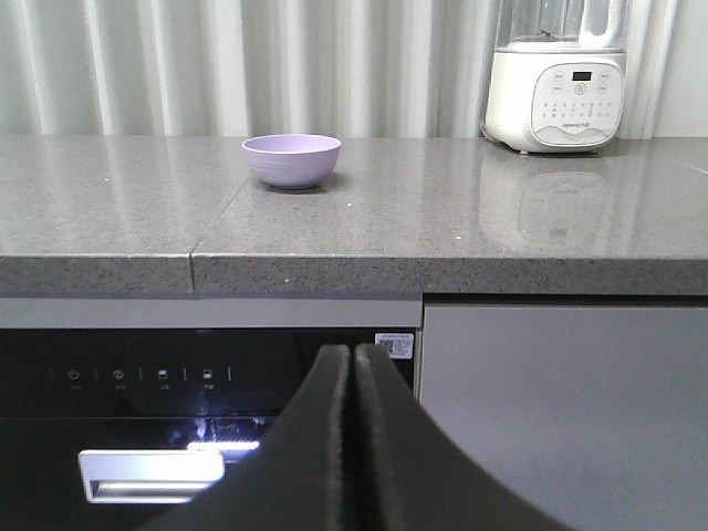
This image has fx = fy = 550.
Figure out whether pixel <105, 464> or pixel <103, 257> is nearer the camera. pixel <103, 257>
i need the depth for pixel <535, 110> approx. 0.883 metres
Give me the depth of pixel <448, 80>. approx. 1.104 metres
